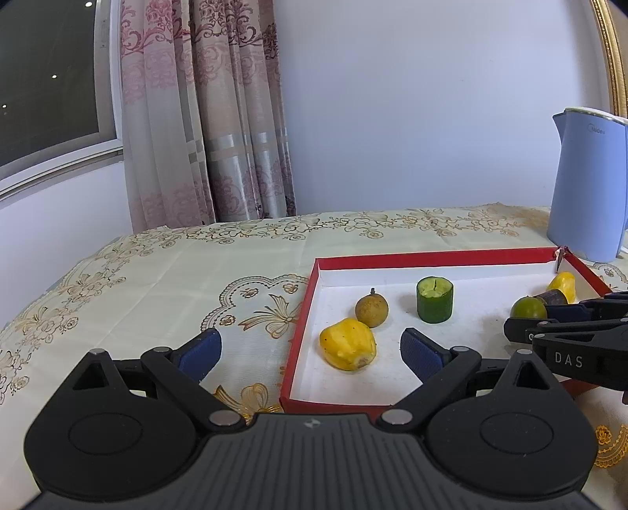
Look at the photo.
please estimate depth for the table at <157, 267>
42.5 centimeters
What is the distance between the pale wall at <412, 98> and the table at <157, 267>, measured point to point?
100.4 centimeters
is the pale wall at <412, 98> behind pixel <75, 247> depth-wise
yes
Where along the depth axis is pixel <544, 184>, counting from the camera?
83.0 centimeters
